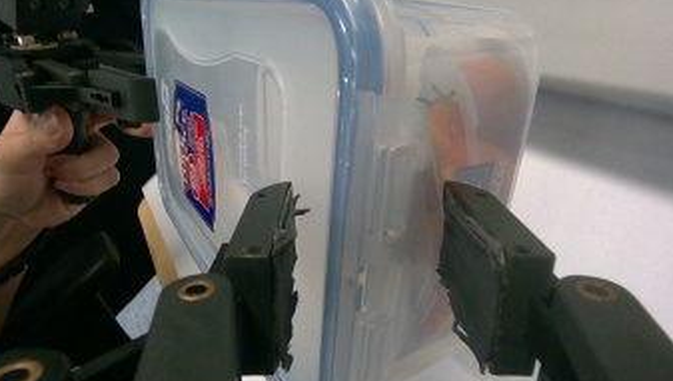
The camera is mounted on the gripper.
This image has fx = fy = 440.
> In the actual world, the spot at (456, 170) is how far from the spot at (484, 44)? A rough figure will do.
3 cm
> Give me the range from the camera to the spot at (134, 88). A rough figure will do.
22 cm
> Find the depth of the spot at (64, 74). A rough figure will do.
23 cm
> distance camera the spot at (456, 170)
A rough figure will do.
11 cm
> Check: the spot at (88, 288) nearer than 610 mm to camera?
yes
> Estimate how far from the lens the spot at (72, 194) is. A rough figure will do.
30 cm
